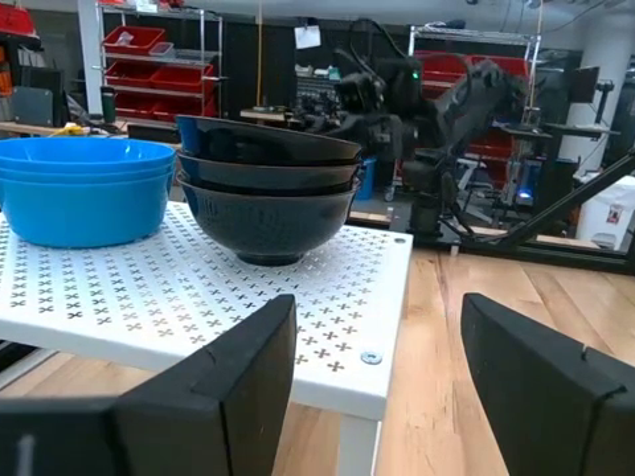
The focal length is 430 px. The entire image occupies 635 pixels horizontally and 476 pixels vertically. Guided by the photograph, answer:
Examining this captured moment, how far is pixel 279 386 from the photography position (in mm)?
88

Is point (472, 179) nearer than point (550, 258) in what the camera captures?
No

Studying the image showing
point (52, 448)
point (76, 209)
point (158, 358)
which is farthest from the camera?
point (76, 209)

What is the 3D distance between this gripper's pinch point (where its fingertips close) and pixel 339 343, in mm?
96

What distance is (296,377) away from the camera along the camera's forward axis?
185 mm

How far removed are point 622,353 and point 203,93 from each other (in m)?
4.255

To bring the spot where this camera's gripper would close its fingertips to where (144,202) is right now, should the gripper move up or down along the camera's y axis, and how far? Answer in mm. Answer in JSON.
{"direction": "up", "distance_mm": 45}

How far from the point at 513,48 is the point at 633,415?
5373 mm

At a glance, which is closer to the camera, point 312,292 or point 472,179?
point 312,292

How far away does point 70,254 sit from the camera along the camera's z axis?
28.2cm

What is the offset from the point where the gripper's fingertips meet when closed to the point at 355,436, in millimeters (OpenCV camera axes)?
(0, 71, 85)

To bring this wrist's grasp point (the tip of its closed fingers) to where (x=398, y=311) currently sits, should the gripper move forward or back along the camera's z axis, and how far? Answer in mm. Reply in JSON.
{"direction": "forward", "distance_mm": 126}

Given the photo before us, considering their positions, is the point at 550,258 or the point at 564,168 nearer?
the point at 550,258

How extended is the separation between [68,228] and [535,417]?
0.286m

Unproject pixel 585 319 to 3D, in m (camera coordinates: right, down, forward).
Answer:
(0.348, 0.106, 0.531)

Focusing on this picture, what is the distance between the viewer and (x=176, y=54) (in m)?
4.205

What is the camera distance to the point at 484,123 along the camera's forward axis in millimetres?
755

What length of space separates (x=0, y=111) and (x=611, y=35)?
5150mm

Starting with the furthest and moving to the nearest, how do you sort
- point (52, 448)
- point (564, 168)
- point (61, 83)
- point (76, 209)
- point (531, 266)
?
point (564, 168), point (61, 83), point (531, 266), point (76, 209), point (52, 448)

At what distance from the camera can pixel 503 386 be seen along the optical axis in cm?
8.3

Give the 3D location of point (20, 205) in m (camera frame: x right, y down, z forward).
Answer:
(-0.182, -0.020, 0.272)

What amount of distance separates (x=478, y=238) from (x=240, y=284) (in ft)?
1.950

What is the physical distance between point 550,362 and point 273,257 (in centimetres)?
21.0

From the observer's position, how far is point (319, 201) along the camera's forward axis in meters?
0.240

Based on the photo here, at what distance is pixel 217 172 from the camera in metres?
0.232

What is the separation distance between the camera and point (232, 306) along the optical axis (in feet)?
0.752

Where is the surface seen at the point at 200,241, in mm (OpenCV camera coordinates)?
(-85, 3, 321)
